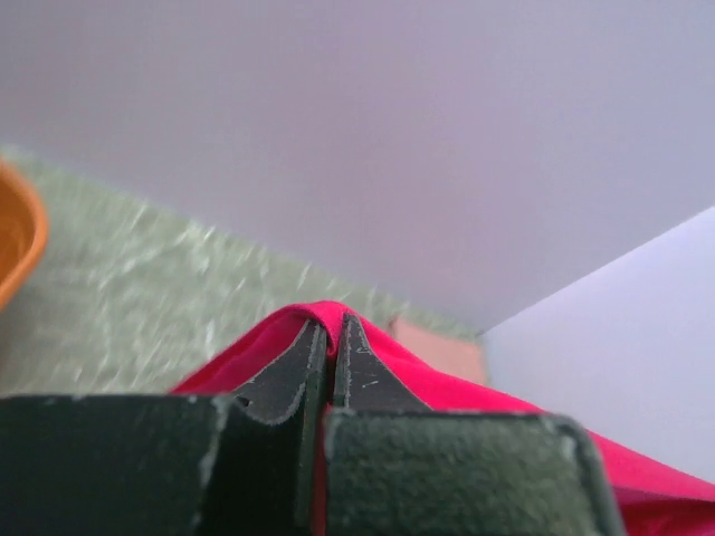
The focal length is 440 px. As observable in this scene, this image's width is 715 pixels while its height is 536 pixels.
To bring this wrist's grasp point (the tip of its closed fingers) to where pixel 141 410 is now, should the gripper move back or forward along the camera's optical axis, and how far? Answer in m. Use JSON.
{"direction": "back", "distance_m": 0.116}

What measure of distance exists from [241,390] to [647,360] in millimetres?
880

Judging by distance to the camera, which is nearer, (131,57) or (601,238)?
(131,57)

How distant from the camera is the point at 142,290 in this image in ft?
1.831

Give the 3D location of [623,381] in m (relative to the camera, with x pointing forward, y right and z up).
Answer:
(0.784, 0.486, -0.200)

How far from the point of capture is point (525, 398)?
36.29 inches

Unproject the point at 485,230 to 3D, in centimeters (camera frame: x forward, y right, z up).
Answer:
(76.4, 22.6, 7.0)

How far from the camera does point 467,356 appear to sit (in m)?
0.903

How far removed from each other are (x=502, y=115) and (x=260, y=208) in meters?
0.371

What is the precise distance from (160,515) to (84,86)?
60.4 centimetres

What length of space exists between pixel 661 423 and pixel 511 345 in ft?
1.065

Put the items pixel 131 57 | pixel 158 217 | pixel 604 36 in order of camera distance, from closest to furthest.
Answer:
pixel 131 57 < pixel 604 36 < pixel 158 217

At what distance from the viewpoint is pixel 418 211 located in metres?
0.713

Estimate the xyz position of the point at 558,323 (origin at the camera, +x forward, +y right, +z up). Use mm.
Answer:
(921, 428, -111)

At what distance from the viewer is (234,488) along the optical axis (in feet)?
0.139

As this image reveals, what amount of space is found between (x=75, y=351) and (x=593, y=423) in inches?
32.93

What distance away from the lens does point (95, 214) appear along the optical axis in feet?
1.874

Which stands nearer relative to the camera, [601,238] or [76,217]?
[76,217]

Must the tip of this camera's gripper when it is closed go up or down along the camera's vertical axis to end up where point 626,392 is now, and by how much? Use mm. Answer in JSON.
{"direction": "down", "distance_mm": 201}

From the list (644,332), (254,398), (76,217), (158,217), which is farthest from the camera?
(644,332)

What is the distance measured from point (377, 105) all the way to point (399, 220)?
0.217m

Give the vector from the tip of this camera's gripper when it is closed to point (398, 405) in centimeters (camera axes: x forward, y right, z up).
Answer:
(-11.6, 0.9, 0.7)

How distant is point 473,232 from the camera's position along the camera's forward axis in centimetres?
76.7

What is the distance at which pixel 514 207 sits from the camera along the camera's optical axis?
28.54 inches

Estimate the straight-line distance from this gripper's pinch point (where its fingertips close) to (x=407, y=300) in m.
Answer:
0.778

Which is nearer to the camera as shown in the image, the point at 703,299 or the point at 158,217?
the point at 158,217

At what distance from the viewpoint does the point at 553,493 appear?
0.030m
